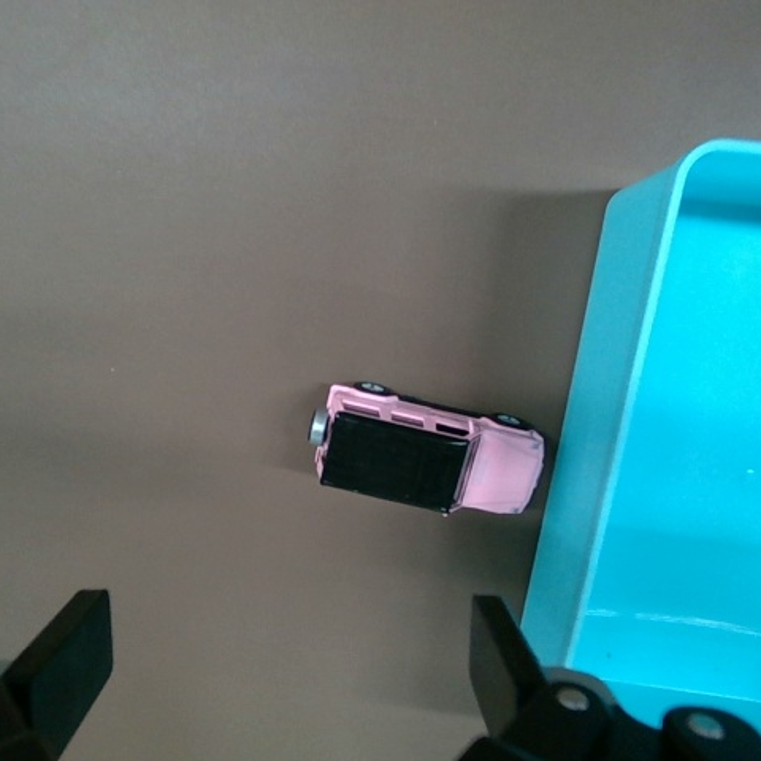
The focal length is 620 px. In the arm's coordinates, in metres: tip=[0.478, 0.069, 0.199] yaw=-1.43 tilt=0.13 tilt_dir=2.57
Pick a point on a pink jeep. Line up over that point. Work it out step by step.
Pink jeep: pixel (387, 444)
Spot straight below the gripper: (337, 437)
Gap right in the image ≈ 0.026 m
Gap up in the image ≈ -0.004 m
Image right, in the arm's axes = (cos(yaw), sin(yaw)) = (cos(-1.43), sin(-1.43)) = (0.140, -0.990)
Image up, in the arm's axes = (-sin(yaw), cos(yaw)) = (0.990, 0.140)
Move = gap right * image right + gap up * image up = 0.026 * (0.140, -0.990) + (-0.004) * (0.990, 0.140) = (0.000, -0.026) m
New position = tip + move = (0.478, 0.069) + (0.000, -0.026) = (0.478, 0.043) m
Length of the move = sqrt(0.000^2 + (-0.026)^2) = 0.026 m
Lined up to begin with (within 0.02 m)? 0.026 >= 0.02, so no
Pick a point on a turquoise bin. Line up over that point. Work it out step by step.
Turquoise bin: pixel (687, 579)
Spot straight below the gripper: (337, 437)
Gap right in the image ≈ 0.206 m
Gap up in the image ≈ -0.103 m
Image right, in the arm's axes = (cos(yaw), sin(yaw)) = (cos(-1.43), sin(-1.43)) = (0.140, -0.990)
Image up, in the arm's axes = (-sin(yaw), cos(yaw)) = (0.990, 0.140)
Move = gap right * image right + gap up * image up = 0.206 * (0.140, -0.990) + (-0.103) * (0.990, 0.140) = (-0.073, -0.218) m
New position = tip + move = (0.478, 0.069) + (-0.073, -0.218) = (0.405, -0.149) m
Length of the move = sqrt((-0.073)^2 + (-0.218)^2) = 0.230 m
Lined up to begin with (within 0.02 m)? 0.230 >= 0.02, so no
